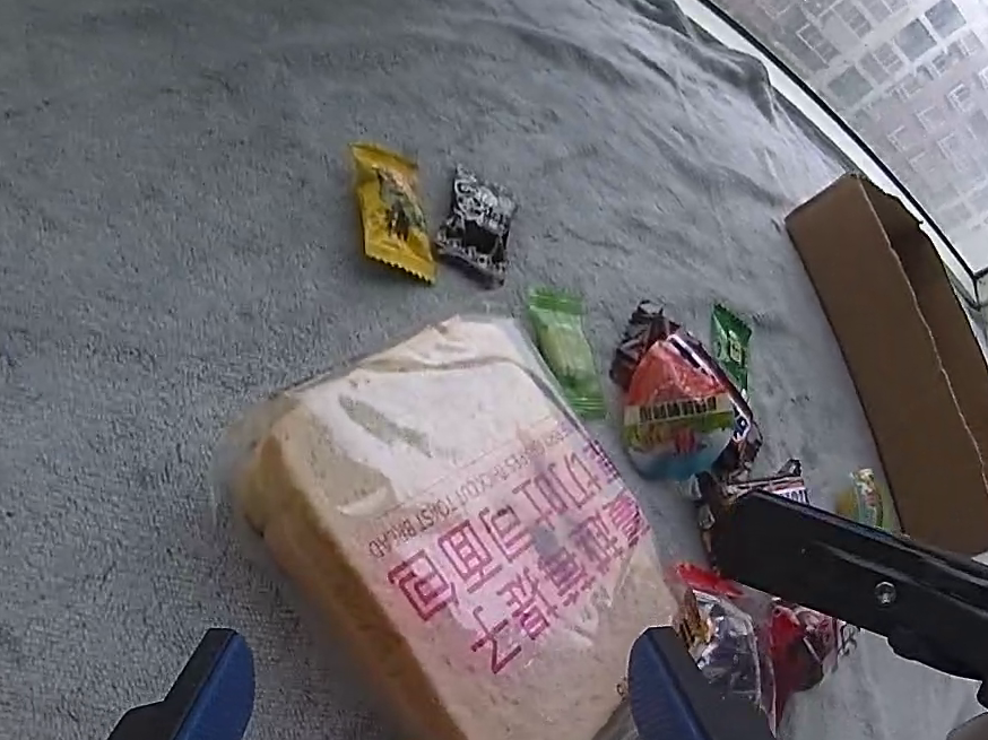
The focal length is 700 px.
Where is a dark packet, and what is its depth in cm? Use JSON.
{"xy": [473, 235], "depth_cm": 23.0}
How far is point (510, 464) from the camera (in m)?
0.16
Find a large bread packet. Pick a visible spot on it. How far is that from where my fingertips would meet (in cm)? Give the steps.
Where the fingertips would meet: at (443, 641), depth ≈ 13.1 cm
Large bread packet: at (479, 556), depth ≈ 14.3 cm
Forward = object depth − fingertip depth = 14.3 − 13.1 = 1.2 cm
Right of the fingertips ≈ 0.7 cm
Down from the fingertips ≈ -1.5 cm
Total distance = √(forward² + right² + down²) = √(1.2² + 0.7² + (-1.5)²) = 2.0 cm
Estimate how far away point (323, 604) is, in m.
0.15
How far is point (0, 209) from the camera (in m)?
0.15
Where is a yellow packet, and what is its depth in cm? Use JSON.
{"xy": [391, 209], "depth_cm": 21.0}
